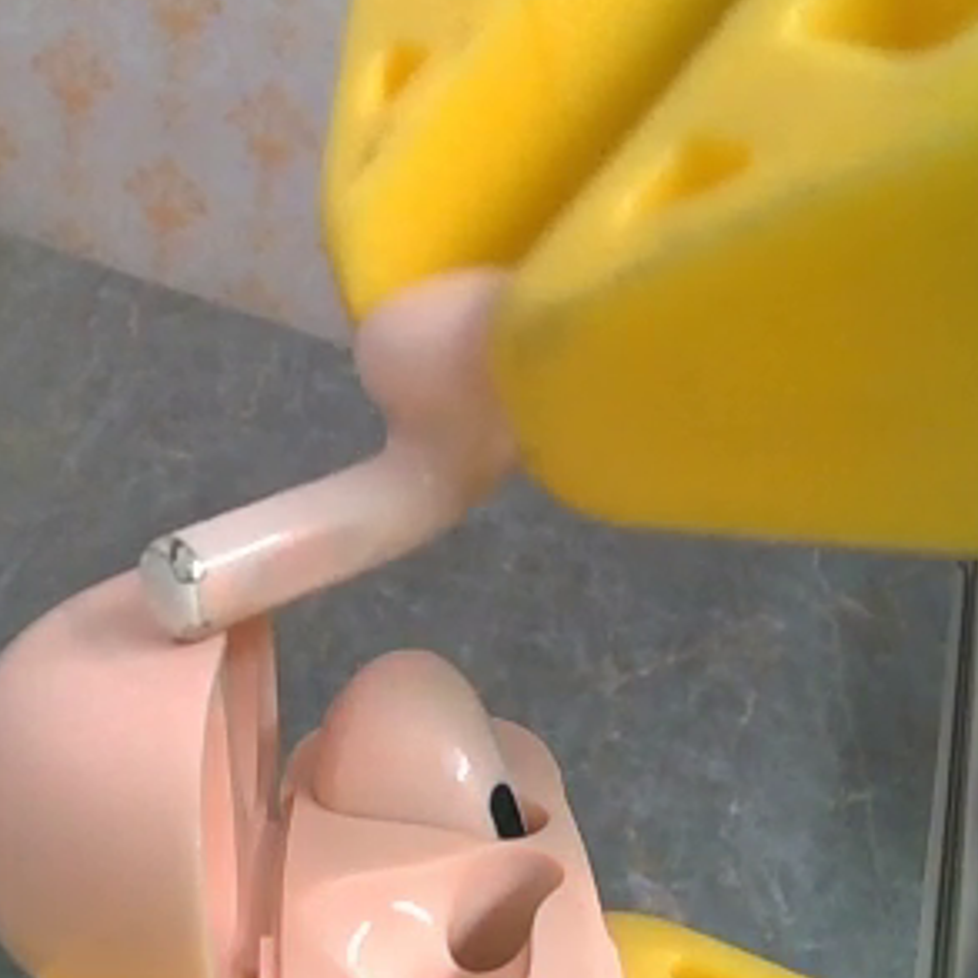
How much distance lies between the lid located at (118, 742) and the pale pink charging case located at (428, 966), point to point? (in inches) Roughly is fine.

1

